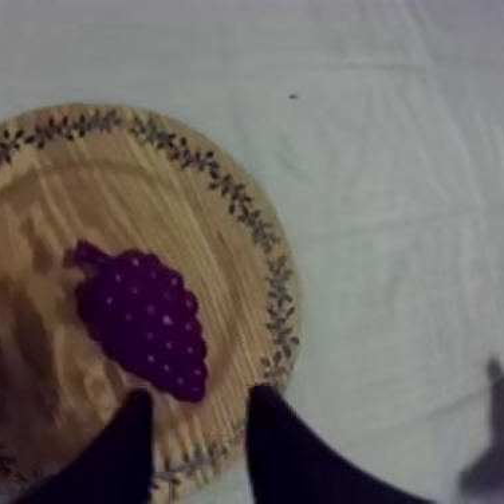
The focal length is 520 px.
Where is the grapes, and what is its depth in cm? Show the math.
Position in the image: (140, 319)
Opposite edges: (68, 258), (205, 363)
Apparent size = sqrt((205 - 68)**2 + (363 - 258)**2) = 173 px
Physical size ~ 13.5 cm
Distance = focal length * physical size / apparent size = 520 * 13.5 / 173 = 40.6 cm
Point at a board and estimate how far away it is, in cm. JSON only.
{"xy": [10, 268], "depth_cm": 39.2}
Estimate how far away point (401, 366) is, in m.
0.442
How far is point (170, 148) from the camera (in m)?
0.443
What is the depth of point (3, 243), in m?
0.394
